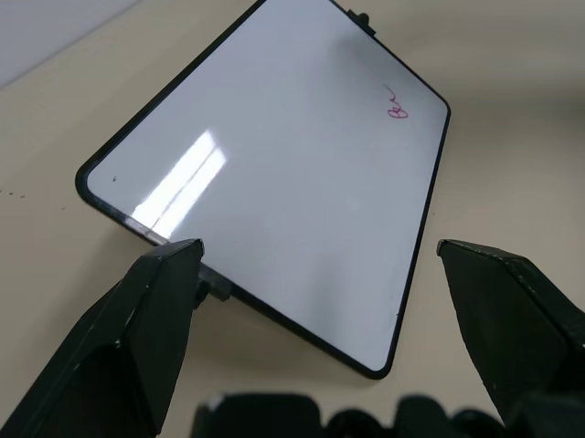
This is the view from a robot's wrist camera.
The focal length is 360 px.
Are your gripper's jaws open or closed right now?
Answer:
They are open, with a wide gap between them.
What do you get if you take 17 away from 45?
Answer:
28
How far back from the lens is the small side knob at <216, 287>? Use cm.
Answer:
16 cm
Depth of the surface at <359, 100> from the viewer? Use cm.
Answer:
27 cm
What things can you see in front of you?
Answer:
I can see a white panel with a black border and a small red scribble, lying over a beige surface, plus my dark gripper fingers.
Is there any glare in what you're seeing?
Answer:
Yes, on the white panel
